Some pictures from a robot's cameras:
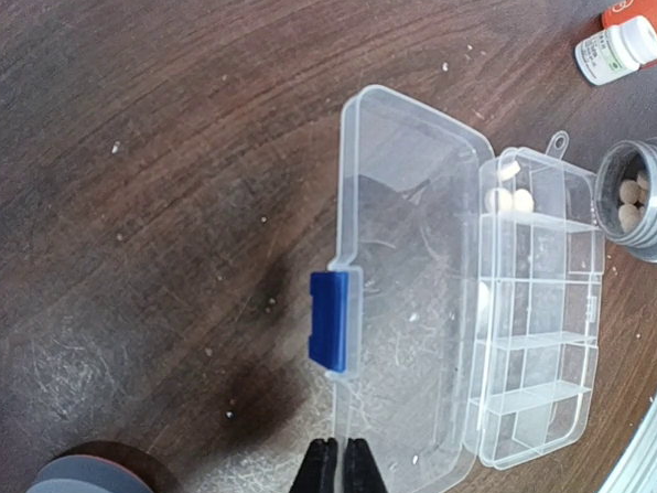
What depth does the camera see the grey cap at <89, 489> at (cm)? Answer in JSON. {"result_cm": 7.7}
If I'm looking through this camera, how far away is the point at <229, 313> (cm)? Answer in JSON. {"result_cm": 11.1}
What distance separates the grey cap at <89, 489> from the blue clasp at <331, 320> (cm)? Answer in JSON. {"result_cm": 9.0}
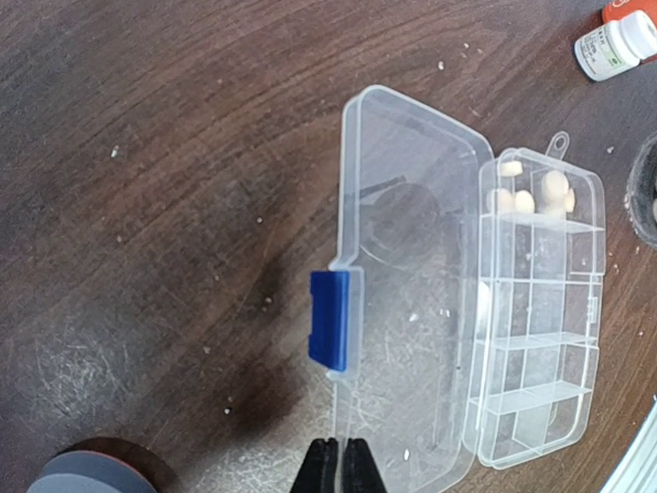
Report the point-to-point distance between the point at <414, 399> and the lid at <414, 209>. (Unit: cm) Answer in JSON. {"result_cm": 6.8}
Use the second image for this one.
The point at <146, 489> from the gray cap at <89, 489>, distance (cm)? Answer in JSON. {"result_cm": 2.1}
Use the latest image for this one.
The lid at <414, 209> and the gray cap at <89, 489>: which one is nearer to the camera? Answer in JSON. {"result": "gray cap"}
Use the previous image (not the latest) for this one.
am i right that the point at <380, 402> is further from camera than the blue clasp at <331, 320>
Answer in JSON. {"result": true}
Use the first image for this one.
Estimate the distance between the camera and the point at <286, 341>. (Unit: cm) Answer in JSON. {"result_cm": 11.5}
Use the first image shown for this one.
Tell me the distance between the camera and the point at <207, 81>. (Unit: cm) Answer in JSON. {"result_cm": 11.2}
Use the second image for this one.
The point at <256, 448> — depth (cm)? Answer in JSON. {"result_cm": 11.3}
